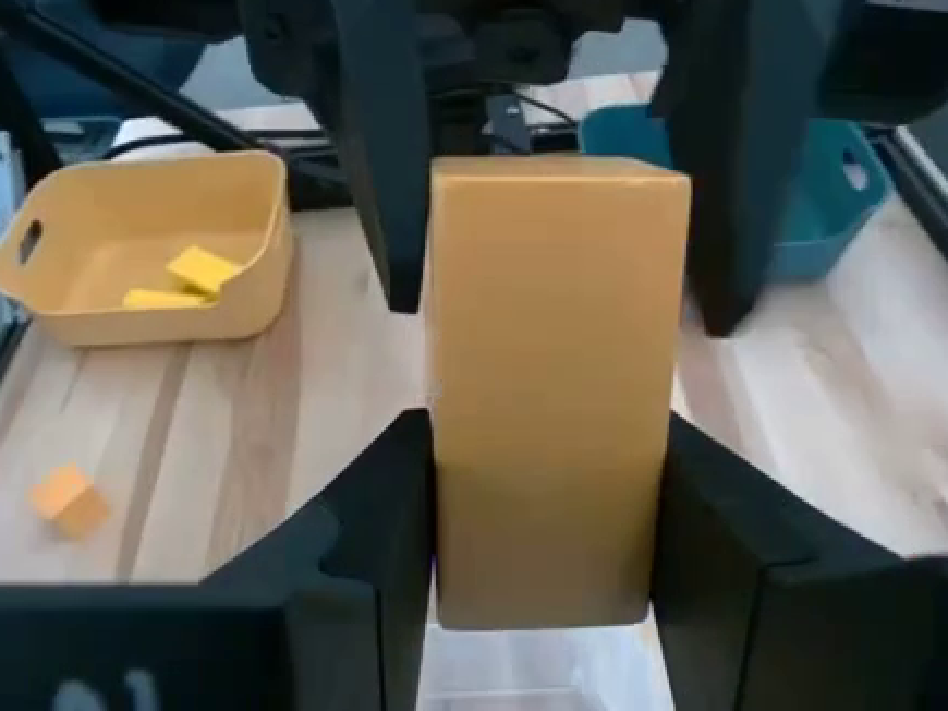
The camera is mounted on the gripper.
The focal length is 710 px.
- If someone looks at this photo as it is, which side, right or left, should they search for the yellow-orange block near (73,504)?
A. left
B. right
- A
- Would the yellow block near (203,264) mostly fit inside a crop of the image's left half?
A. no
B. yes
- B
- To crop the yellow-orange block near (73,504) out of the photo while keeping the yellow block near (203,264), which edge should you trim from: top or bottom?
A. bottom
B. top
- A
